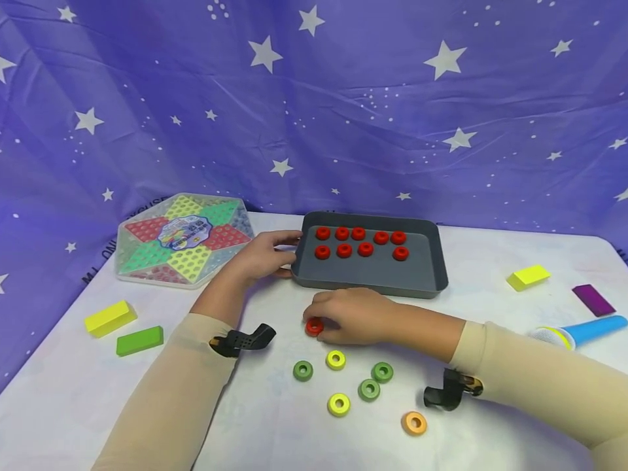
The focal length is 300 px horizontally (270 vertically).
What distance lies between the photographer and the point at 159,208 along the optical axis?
67.0 centimetres

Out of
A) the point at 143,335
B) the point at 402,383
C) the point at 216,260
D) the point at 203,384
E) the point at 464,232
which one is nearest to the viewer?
the point at 203,384

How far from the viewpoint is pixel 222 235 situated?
610 mm

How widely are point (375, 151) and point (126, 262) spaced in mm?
502

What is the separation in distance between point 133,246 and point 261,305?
0.295m

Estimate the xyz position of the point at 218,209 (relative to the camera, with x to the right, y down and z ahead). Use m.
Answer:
(-0.215, -0.066, 0.684)

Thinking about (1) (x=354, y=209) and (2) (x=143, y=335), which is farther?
(1) (x=354, y=209)

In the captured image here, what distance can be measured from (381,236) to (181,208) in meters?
0.439

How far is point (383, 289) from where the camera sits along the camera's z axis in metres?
0.528

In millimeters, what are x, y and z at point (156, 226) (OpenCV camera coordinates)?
(-327, -20, 636)

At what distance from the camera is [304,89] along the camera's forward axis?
16.94 inches

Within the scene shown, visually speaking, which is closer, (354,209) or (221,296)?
(221,296)

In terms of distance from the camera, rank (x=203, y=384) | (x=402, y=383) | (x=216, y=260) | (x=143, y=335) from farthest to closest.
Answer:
(x=216, y=260)
(x=143, y=335)
(x=402, y=383)
(x=203, y=384)

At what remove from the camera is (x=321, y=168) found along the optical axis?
0.559 m

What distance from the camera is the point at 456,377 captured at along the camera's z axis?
1.169 ft

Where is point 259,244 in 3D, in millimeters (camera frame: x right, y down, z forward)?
(-86, 15, 477)

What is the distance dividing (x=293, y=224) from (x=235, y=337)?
348 mm

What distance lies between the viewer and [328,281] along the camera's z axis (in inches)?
21.01

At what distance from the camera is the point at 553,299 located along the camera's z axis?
1.643ft

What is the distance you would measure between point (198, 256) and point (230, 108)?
0.299m

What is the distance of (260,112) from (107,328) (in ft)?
1.455

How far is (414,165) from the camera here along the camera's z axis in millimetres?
497

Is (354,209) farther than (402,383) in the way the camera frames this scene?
Yes
